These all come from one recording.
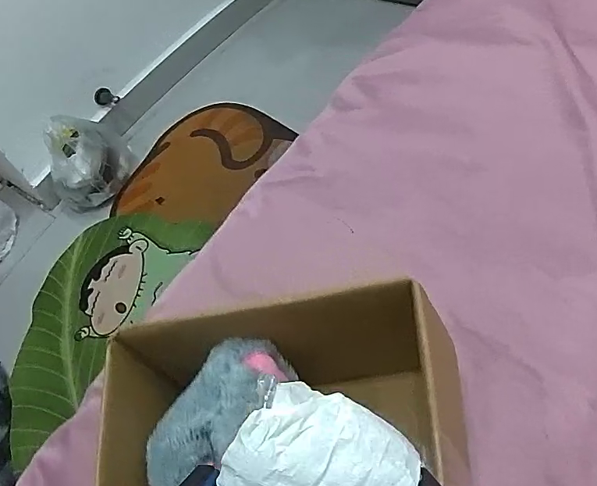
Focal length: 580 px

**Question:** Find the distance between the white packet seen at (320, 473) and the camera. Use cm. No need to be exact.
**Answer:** 12

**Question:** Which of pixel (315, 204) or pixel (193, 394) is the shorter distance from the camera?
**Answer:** pixel (193, 394)

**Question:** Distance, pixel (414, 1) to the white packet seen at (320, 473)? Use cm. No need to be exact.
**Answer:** 140

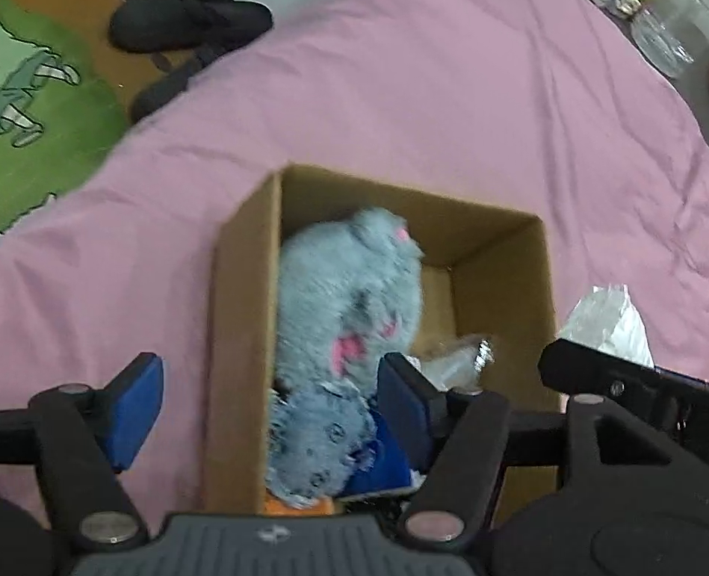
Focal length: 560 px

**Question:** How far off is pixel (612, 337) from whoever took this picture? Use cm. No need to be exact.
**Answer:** 19

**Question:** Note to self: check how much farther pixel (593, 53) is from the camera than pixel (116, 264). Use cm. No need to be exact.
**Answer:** 26

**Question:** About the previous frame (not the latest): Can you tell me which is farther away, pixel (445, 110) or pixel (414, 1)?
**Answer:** pixel (414, 1)

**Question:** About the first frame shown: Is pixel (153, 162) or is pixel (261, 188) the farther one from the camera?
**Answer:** pixel (153, 162)

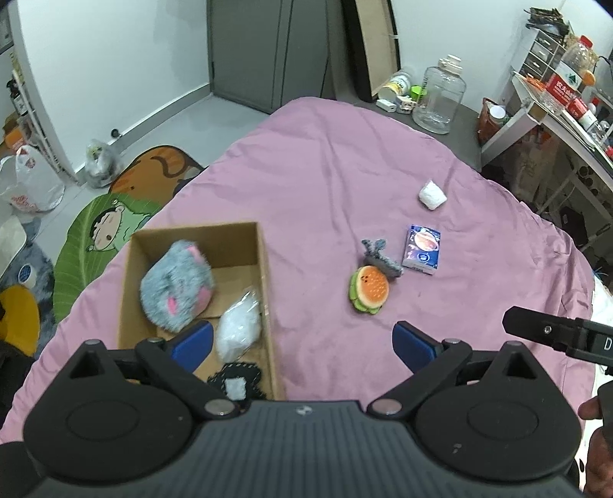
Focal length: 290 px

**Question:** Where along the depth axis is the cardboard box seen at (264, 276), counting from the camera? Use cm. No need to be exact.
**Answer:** 27

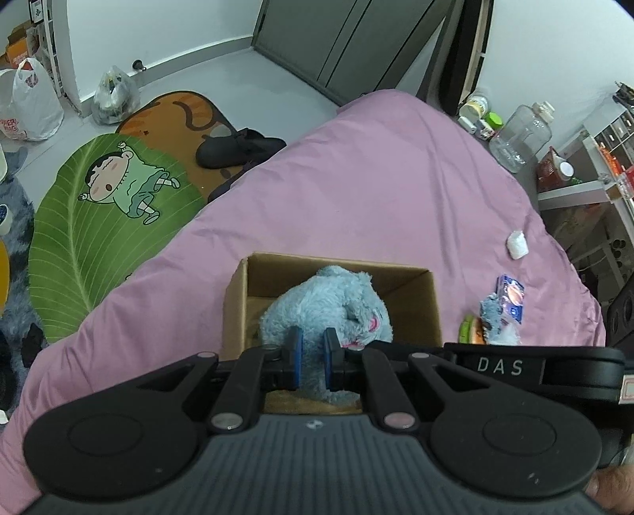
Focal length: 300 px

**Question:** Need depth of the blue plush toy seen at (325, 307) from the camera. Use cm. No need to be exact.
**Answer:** 16

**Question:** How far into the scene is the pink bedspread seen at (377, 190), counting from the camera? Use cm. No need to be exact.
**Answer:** 38

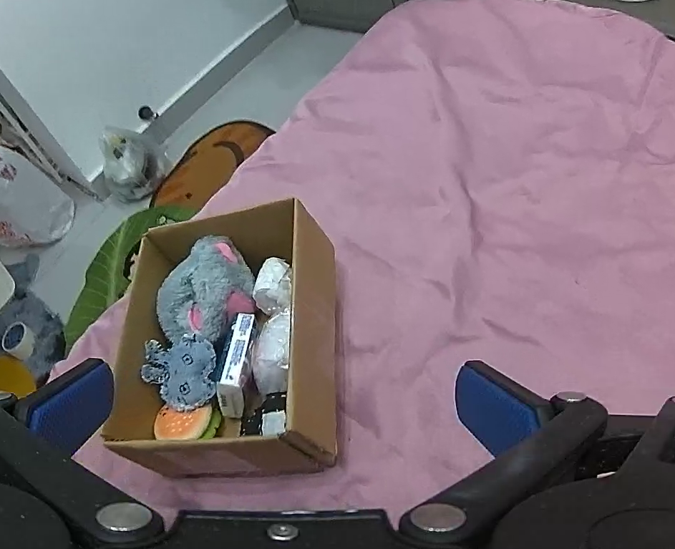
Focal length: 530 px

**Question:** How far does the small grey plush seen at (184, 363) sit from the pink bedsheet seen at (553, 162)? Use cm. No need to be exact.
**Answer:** 38

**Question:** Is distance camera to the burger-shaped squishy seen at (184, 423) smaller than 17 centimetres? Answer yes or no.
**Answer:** no

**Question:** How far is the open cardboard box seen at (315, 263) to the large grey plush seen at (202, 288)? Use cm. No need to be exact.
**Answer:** 9

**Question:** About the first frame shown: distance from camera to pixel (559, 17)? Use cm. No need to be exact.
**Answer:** 43

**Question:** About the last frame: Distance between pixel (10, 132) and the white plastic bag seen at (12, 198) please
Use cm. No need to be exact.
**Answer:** 47

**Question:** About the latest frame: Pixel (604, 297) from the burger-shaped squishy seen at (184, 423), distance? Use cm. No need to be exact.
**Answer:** 35

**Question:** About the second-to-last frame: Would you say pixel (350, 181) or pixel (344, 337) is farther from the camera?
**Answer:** pixel (350, 181)

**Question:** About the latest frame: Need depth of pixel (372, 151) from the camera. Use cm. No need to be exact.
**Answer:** 56

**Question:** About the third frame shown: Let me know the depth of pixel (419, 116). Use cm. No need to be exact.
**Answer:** 66

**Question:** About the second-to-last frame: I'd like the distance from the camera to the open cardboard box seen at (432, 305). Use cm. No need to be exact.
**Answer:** 23

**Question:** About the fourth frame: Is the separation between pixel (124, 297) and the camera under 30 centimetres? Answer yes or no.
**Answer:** yes

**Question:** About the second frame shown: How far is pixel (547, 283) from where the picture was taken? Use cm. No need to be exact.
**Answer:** 28

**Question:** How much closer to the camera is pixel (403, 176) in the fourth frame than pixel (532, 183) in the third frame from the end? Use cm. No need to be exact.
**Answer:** 30

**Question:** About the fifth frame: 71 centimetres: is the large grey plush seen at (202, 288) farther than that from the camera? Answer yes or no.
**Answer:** no

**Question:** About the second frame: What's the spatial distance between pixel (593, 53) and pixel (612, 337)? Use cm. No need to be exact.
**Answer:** 48

